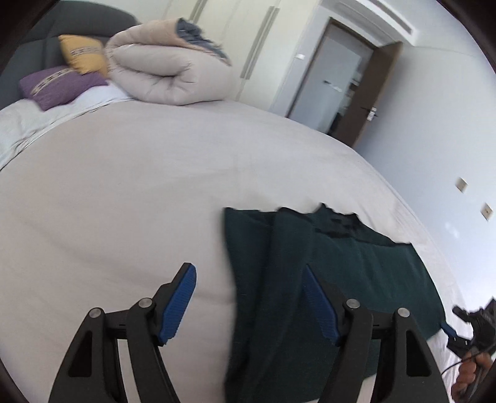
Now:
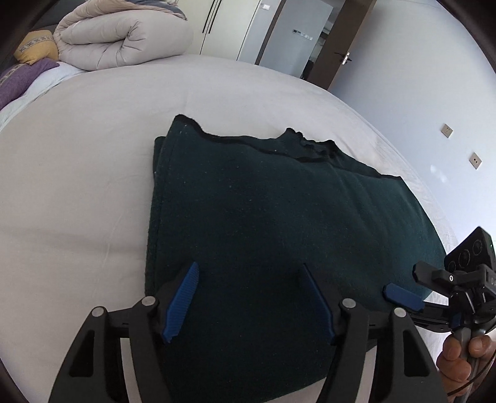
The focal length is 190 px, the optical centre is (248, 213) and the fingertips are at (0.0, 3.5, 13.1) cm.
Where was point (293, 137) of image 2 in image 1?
[325, 212]
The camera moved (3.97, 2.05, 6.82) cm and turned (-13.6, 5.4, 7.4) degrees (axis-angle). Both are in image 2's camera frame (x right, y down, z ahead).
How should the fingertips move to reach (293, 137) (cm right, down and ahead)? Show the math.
In image 1: (325, 212)
Lens distortion: too large to triangulate
Estimated depth ≈ 29.5 cm
Right of the camera ≈ 7.6 cm
Down from the camera ≈ -12.8 cm
From the fingertips = (right, down, depth) − fingertips = (7.6, -12.8, 29.5) − (0.0, 3.5, 13.1) = (7.6, -16.3, 16.4) cm
Is that point where the fingertips would close? no
